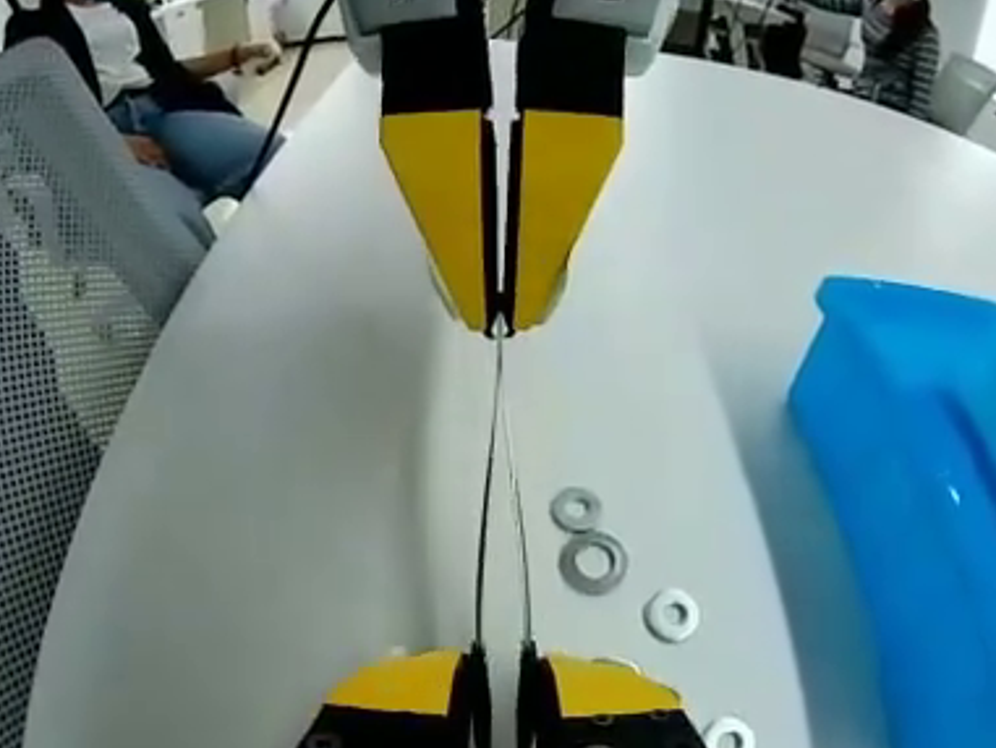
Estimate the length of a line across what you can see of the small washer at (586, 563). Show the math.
Physical span ≈ 1.9 cm
Edges: (560, 563), (626, 563)
Span in pixels = 626 - 560 = 66 px
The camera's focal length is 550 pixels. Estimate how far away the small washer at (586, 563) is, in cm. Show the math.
Depth = focal length × physical span / span in pixels = 550 × 1.9 / 66 = 15.8 cm
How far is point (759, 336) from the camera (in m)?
0.22
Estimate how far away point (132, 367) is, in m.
0.23
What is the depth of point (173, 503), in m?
0.16
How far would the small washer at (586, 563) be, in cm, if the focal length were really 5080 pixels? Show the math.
Depth = focal length × physical span / span in pixels = 5080 × 1.9 / 66 = 146.2 cm
